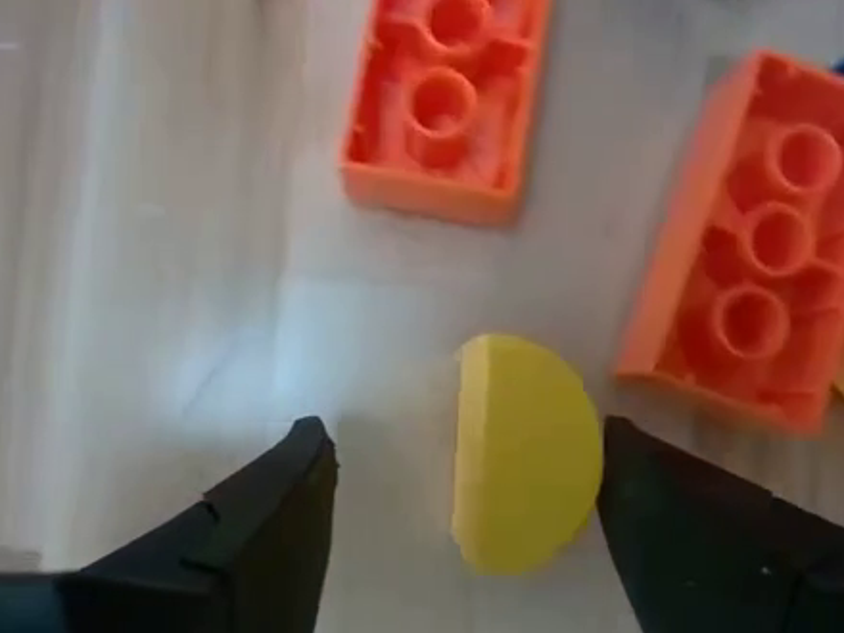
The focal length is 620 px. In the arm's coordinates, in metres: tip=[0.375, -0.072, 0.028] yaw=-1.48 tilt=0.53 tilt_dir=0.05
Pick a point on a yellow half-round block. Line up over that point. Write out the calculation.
Yellow half-round block: at (528, 459)
Spot straight below the gripper: (461, 451)
Offset right in the picture ≈ 0.010 m
Offset up in the picture ≈ -0.001 m
Picture right, in the arm's axes = (cos(yaw), sin(yaw)) = (cos(-1.48), sin(-1.48)) = (0.091, -0.996)
Picture up, in the arm's axes = (-sin(yaw), cos(yaw)) = (0.996, 0.091)
Move = offset right × picture right + offset up × picture up = 0.010 × (0.091, -0.996) + (-0.001) × (0.996, 0.091) = (0.000, -0.010) m
New position = tip + move = (0.375, -0.072) + (0.000, -0.010) = (0.375, -0.082) m
Distance to move = √(0.000² + (-0.010)²) = 0.010 m
Lined up before the move (within 0.02 m)? 0.010 < 0.02, so yes
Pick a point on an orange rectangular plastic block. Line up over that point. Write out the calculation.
Orange rectangular plastic block: at (779, 204)
Spot straight below the gripper: (461, 451)
Offset right in the picture ≈ 0.058 m
Offset up in the picture ≈ 0.043 m
Picture right, in the arm's axes = (cos(yaw), sin(yaw)) = (cos(-1.48), sin(-1.48)) = (0.091, -0.996)
Picture up, in the arm's axes = (-sin(yaw), cos(yaw)) = (0.996, 0.091)
Move = offset right × picture right + offset up × picture up = 0.058 × (0.091, -0.996) + 0.043 × (0.996, 0.091) = (0.048, -0.054) m
New position = tip + move = (0.375, -0.072) + (0.048, -0.054) = (0.423, -0.126) m
Distance to move = √(0.048² + (-0.054)²) = 0.072 m
Lined up before the move (within 0.02 m)? 0.072 ≥ 0.02, so no
